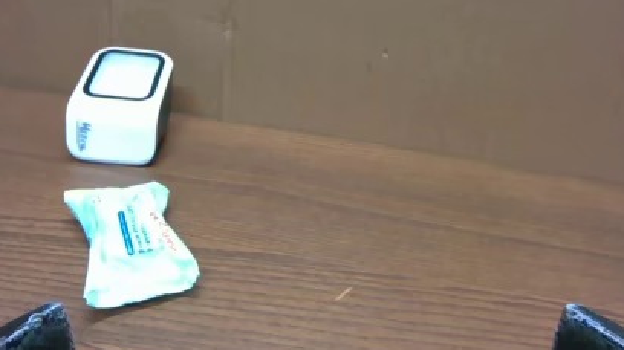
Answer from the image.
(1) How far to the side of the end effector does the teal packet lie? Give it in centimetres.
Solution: left 11.5 centimeters
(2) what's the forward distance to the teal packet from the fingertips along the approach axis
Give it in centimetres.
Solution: around 19.9 centimeters
